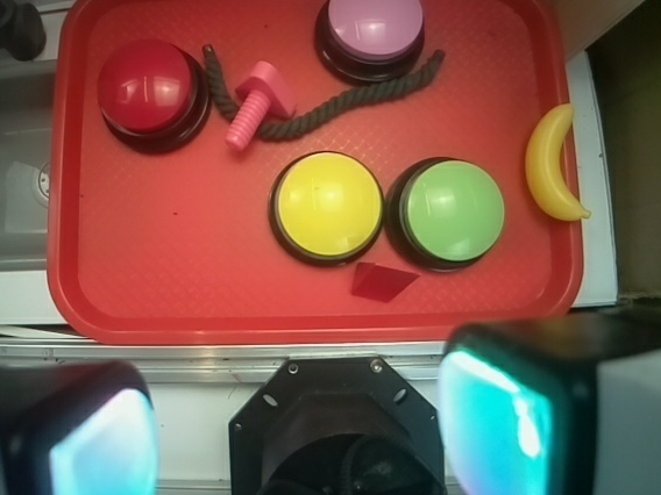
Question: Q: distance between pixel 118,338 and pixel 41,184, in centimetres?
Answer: ~14.2 centimetres.

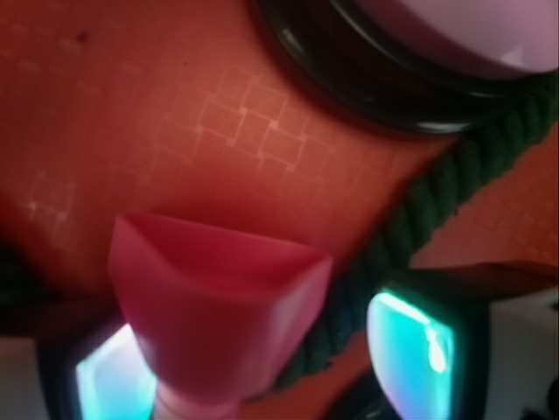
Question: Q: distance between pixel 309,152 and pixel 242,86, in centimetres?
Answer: ~2.3 centimetres.

